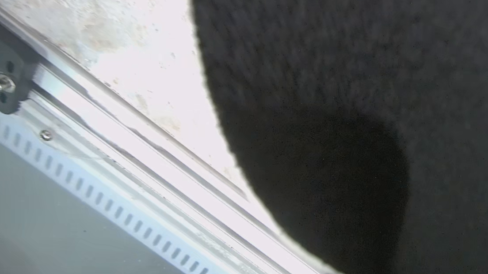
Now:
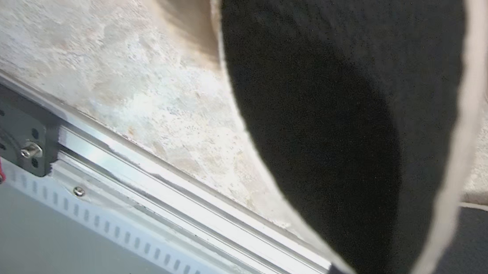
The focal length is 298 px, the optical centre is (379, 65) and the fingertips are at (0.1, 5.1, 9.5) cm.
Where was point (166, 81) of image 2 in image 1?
[163, 34]
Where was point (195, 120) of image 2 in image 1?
[186, 78]
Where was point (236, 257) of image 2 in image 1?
[202, 224]
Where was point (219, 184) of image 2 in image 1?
[198, 147]
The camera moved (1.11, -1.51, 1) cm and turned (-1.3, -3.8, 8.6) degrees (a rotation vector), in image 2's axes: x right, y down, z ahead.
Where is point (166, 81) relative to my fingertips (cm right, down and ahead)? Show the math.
In image 1: (163, 34)
Lens distortion: small
With the camera's turn undone = (163, 34) rotated by (1.3, 3.8, -8.6) degrees = (189, 59)
Parallax in x = 189 - 166 = 23 px
Pixels from centre = 189 - 379 = -190 px
Depth = (focal length · move right - pixels from centre · move ahead) / parallax = (298 · 1.11 - (-190) · 1) / 23 = (330.78 - (-190)) / 23 = 520.78 / 23 = 22.6 cm
Right of the camera = (x - centre x) · depth / focal length = (166 - 379) · 22.6 / 298 = -16.2 cm
Down from the camera = (y - centre y) · depth / focal length = (81 - 65) · 22.6 / 298 = 1.2 cm
Offset = (right, down, depth) - fingertips = (-16.2, 1.2, 22.6) - (0.1, 5.1, 9.5) = (-16.3, -3.9, 13.1) cm
Is that point where the fingertips would close? no
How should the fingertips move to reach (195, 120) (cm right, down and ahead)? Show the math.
In image 1: (186, 78)
Lens distortion: small, but non-square pixels can throw off triangulation
Depth ≈ 23.5 cm
Right of the camera ≈ -14.5 cm
Down from the camera ≈ 4.0 cm
Offset = (right, down, depth) - fingertips = (-14.5, 4.0, 23.5) - (0.1, 5.1, 9.5) = (-14.6, -1.1, 14.0) cm
Is that point where the fingertips would close? no
